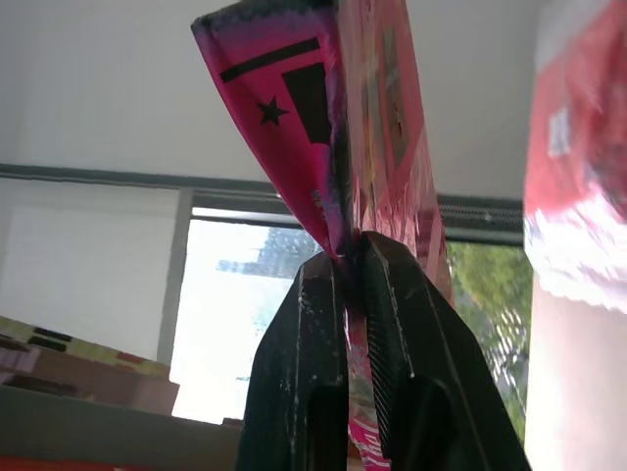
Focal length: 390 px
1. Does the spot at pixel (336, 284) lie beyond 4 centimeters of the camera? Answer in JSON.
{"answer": true}
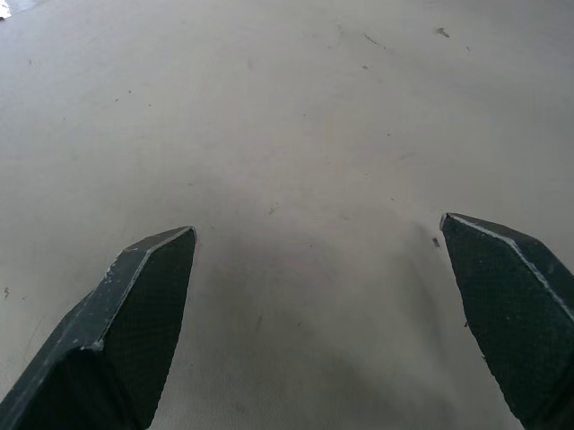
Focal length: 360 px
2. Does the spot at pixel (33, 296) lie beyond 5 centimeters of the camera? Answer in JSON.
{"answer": true}
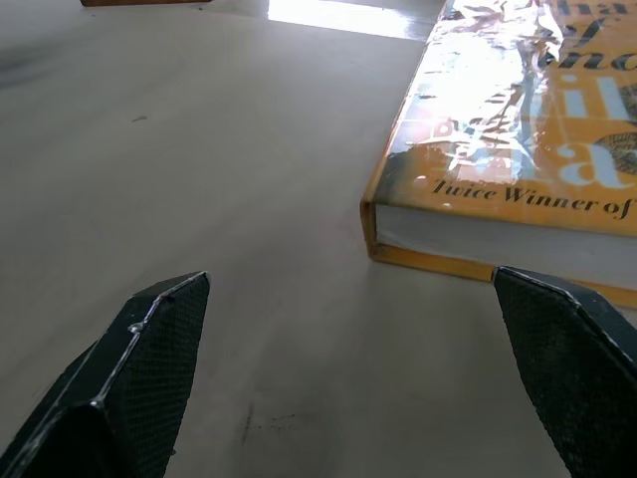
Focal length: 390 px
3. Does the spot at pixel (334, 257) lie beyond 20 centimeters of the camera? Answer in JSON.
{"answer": false}
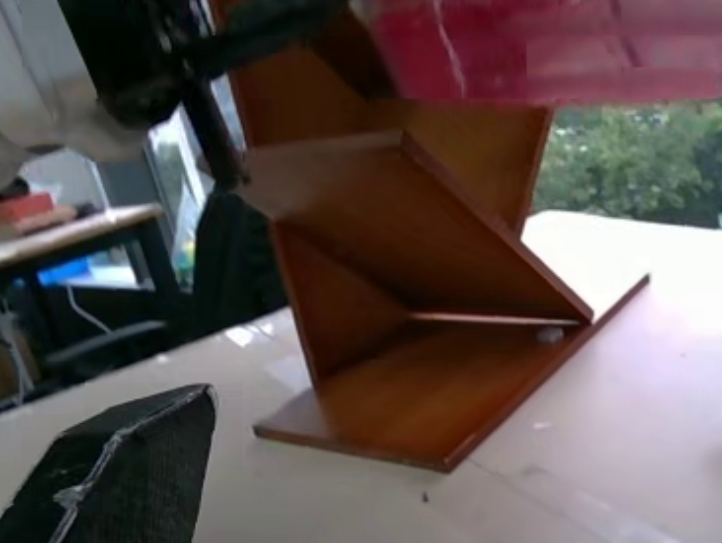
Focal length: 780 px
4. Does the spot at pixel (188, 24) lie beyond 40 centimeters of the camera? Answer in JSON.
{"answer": false}
